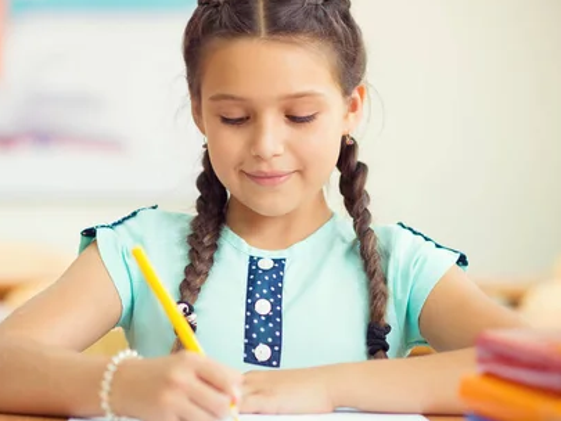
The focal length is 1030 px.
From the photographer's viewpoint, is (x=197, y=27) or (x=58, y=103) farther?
(x=58, y=103)

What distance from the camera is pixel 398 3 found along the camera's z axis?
12.0 feet

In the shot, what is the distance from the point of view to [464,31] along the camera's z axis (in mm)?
3652

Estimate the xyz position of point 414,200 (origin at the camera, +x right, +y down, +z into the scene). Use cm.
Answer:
(48, -4, 367)

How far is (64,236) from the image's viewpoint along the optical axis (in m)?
3.64

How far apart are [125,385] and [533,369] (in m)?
0.40

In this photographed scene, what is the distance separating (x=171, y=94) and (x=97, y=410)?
267 cm

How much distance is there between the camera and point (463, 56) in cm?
365

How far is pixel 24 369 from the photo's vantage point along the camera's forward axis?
106 cm

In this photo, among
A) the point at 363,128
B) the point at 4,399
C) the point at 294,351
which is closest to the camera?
the point at 4,399

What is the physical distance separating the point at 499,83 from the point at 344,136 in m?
2.29

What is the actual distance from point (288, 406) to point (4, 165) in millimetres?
2840

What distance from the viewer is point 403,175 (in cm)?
367

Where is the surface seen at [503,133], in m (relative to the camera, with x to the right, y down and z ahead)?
(0.78, -0.27, 3.66)

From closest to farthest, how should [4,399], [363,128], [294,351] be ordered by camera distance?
[4,399]
[294,351]
[363,128]

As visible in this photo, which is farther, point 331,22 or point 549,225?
point 549,225

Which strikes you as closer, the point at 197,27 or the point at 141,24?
the point at 197,27

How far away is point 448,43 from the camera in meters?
3.65

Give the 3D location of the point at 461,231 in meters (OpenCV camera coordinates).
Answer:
(0.64, 0.08, 3.67)

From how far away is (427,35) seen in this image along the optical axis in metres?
3.65

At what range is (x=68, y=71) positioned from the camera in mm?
3624

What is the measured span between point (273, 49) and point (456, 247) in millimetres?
2495

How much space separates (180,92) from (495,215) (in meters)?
1.19
